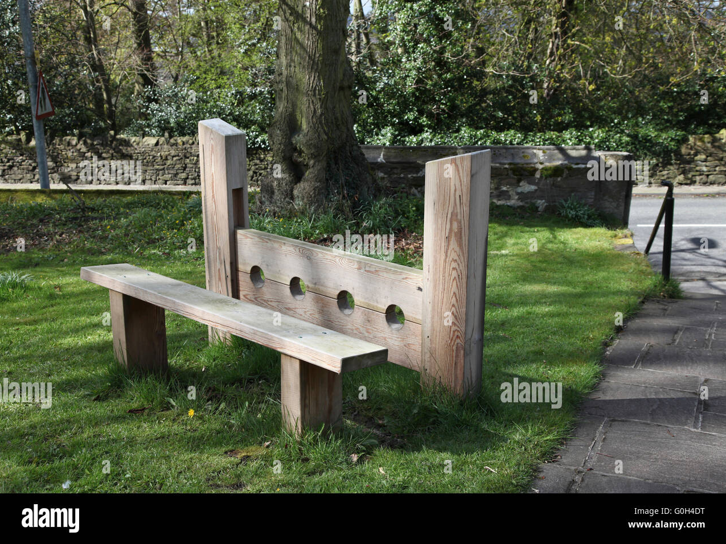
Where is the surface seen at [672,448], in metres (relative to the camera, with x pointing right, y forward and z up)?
(1.59, 3.25, -0.91)

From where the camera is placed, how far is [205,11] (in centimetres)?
1855

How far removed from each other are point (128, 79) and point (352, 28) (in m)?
7.44

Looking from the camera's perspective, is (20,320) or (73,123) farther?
(73,123)

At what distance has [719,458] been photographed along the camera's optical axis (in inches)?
123

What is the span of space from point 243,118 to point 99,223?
7.72 metres

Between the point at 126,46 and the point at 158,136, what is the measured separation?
17.2ft

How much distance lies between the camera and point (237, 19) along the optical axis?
55.0 ft

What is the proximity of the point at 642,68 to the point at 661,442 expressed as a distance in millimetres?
13980

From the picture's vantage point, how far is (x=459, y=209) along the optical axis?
3.24 meters

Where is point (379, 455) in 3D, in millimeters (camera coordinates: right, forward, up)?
(83, 3162, -918)

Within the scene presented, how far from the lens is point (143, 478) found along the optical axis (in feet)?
9.69

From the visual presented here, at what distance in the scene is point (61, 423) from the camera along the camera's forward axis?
11.5ft

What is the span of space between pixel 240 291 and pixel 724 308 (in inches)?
172

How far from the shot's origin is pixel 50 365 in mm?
4333

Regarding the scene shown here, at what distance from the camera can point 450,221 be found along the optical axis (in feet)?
10.8

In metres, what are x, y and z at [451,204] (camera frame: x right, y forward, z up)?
(0.46, 3.26, 0.35)

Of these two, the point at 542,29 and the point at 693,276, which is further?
the point at 542,29

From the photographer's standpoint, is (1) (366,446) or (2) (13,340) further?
(2) (13,340)

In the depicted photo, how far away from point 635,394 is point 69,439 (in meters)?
3.30

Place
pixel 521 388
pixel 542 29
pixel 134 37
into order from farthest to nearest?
pixel 134 37 > pixel 542 29 > pixel 521 388

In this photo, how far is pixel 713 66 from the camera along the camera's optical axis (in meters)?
15.3

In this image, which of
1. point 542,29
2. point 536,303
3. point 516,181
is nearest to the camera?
point 536,303
